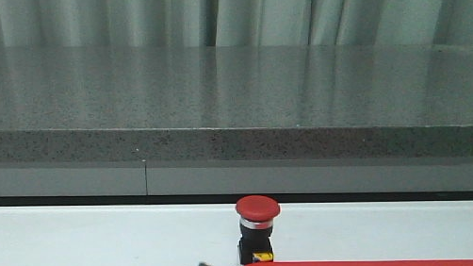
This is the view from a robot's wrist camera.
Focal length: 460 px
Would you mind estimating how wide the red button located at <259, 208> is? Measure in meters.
0.038 m
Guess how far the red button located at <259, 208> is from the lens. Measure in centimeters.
39.3 cm
